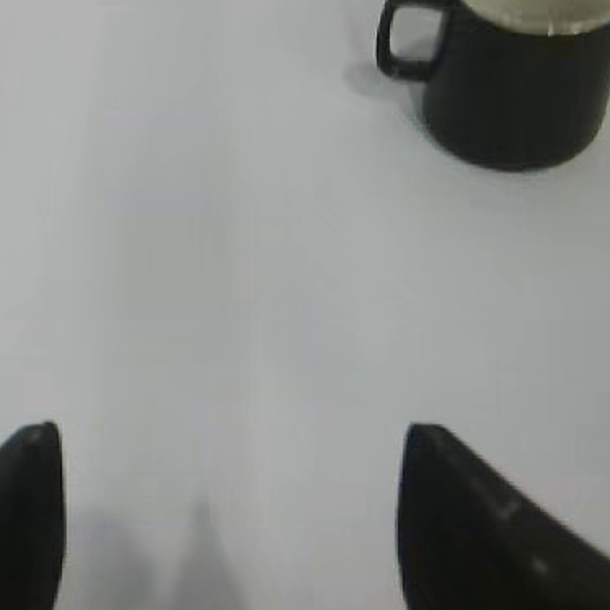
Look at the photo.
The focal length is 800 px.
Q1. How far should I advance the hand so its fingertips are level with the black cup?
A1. 32.9 centimeters.

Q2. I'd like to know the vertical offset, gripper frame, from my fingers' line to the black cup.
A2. Up: 5.2 centimeters.

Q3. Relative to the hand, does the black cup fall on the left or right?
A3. Right.

